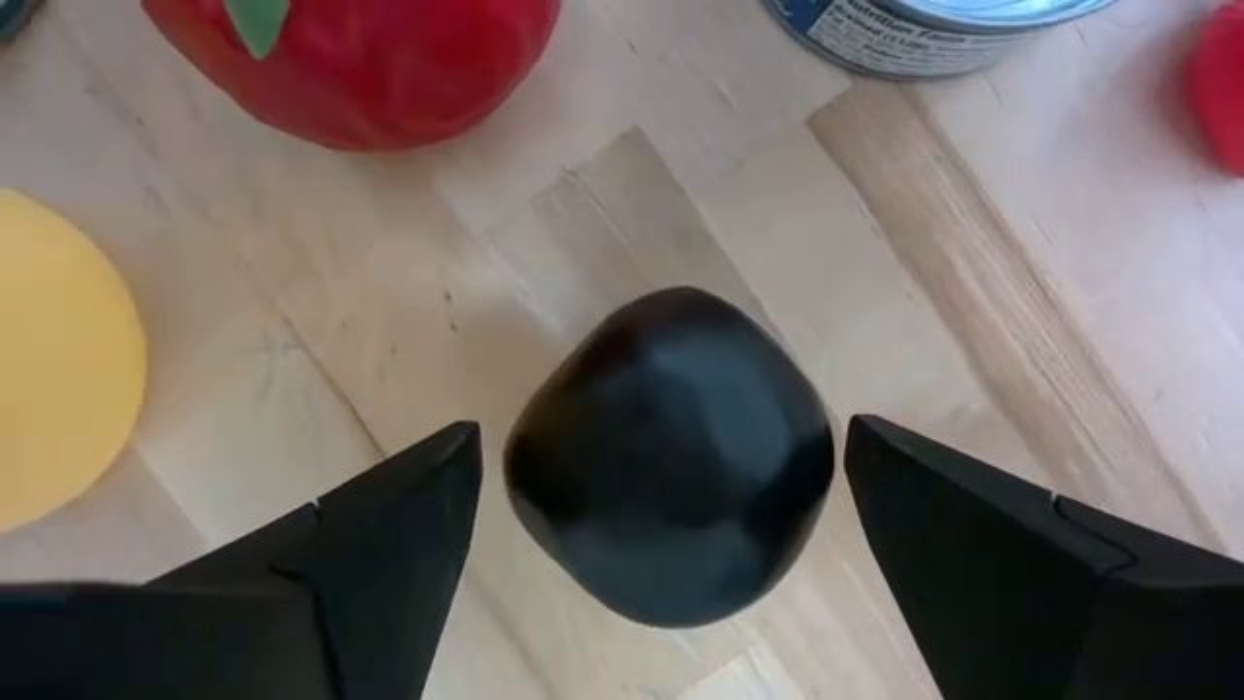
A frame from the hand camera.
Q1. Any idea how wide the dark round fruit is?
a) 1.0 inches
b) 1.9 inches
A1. b) 1.9 inches

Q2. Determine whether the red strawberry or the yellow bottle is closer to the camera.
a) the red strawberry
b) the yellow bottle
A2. a) the red strawberry

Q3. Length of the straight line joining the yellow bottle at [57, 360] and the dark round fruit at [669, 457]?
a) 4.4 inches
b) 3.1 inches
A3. a) 4.4 inches

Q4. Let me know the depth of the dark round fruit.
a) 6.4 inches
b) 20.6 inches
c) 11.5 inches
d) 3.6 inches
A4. d) 3.6 inches

